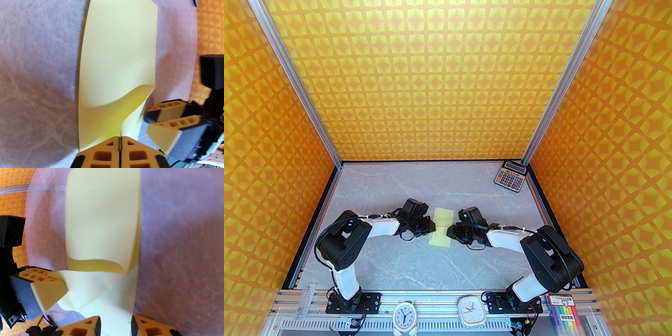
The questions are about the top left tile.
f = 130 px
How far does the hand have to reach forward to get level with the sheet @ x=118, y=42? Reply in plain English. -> Ignoring sideways offset, the sheet @ x=118, y=42 is ahead of the fingertips along the gripper's pointing direction by 4 cm.
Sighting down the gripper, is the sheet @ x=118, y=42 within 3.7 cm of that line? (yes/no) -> no
